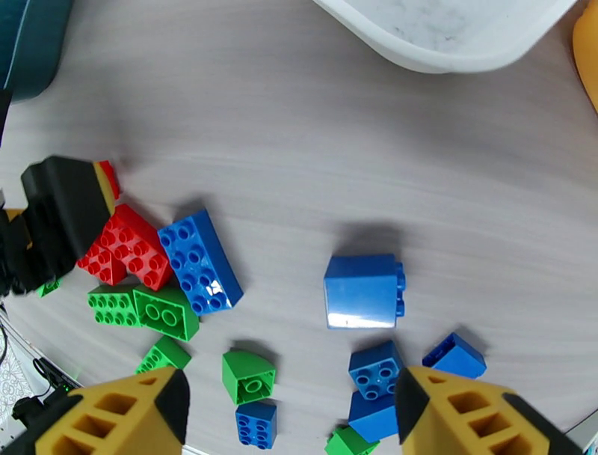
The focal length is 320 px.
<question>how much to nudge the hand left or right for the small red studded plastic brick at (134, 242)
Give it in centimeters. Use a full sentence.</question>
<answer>Laterally, the small red studded plastic brick at (134, 242) lies away from the gripper tips by 11.7 centimetres to the left.</answer>
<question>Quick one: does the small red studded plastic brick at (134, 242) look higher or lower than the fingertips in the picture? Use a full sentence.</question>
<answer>In the picture, the small red studded plastic brick at (134, 242) appears higher than the fingertips.</answer>
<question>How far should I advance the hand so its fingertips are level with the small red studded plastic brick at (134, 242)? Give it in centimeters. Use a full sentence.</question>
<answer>The axial distance from the jaws to the small red studded plastic brick at (134, 242) is 12.0 centimetres.</answer>
